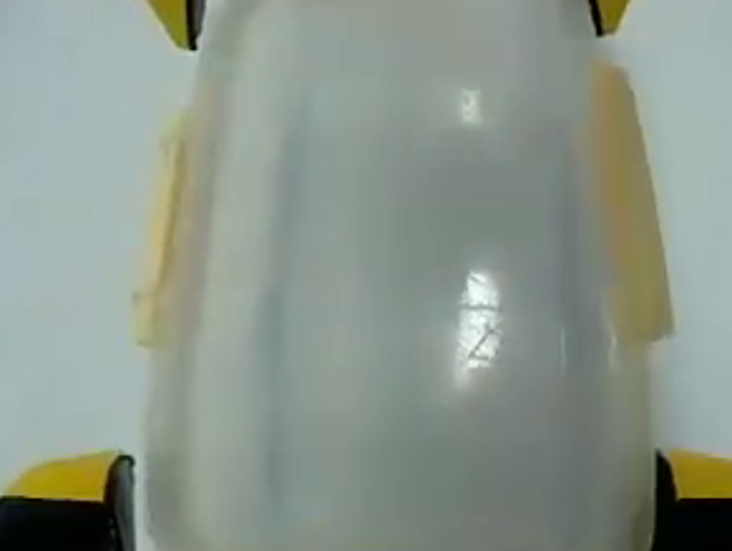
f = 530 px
lens-to-surface at (71,237) distance: 0.23m
viewer distance to the surface at (139,177): 0.23m
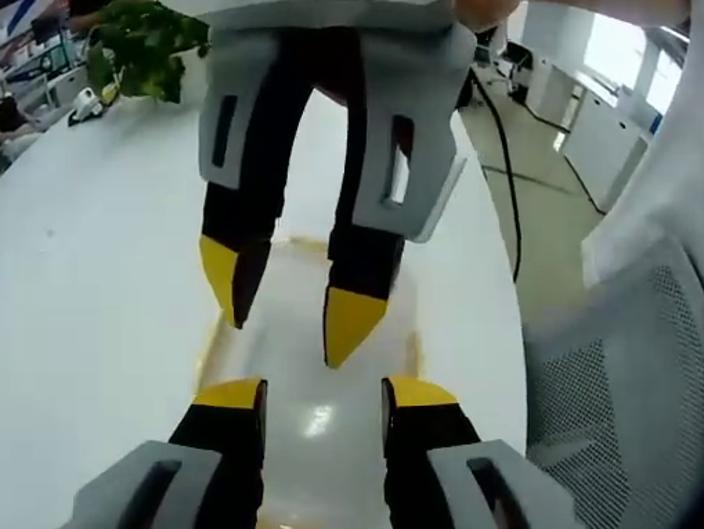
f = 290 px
lens-to-surface at (368,139) distance: 0.08m
viewer distance to the potted green plant near (144,46): 0.28m
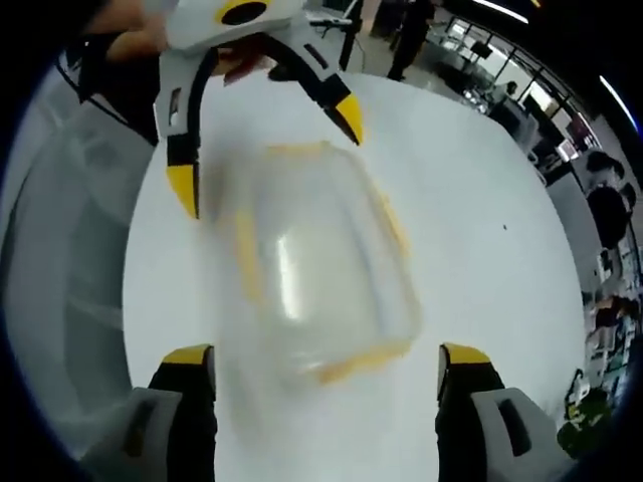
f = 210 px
lens-to-surface at (396,126) distance: 0.34m
viewer distance to the container near (323,266): 0.21m
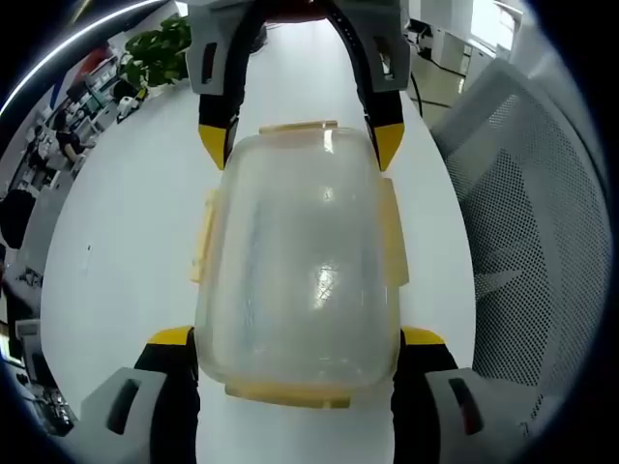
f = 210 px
lens-to-surface at (251,193) distance: 0.13m
viewer distance to the surface at (245,405): 0.13m
